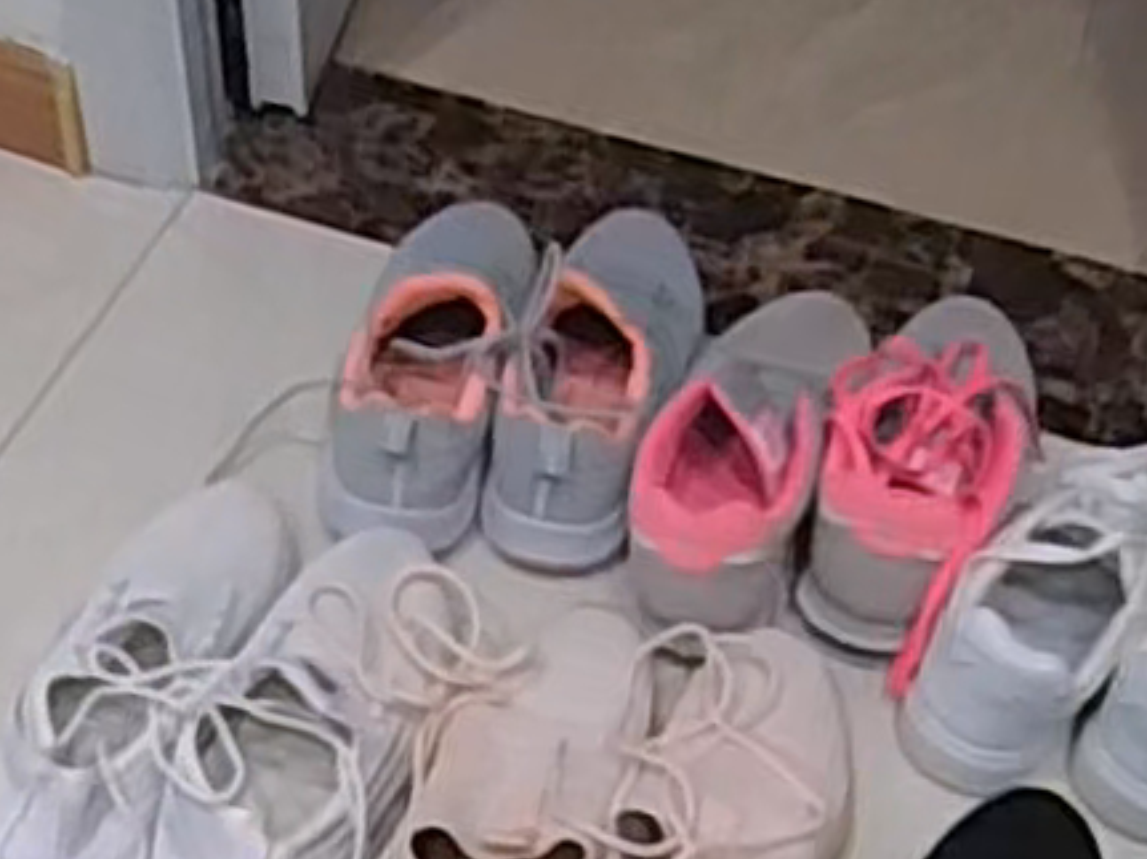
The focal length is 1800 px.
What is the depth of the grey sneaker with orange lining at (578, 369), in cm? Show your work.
Edge pixels: (656, 211), (522, 565)
Actual size ≈ 20.3 cm
Size in the image = √((656 − 522)² + (565 − 211)²) = 379 px
Distance = focal length × actual size ÷ size in the image = 1800 × 20.3 ÷ 379 = 96.4 cm
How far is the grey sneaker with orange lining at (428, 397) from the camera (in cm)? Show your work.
Edge pixels: (468, 200), (383, 528)
Actual size ≈ 18.2 cm
Size in the image = √((468 − 383)² + (528 − 200)²) = 339 px
Distance = focal length × actual size ÷ size in the image = 1800 × 18.2 ÷ 339 = 96.6 cm
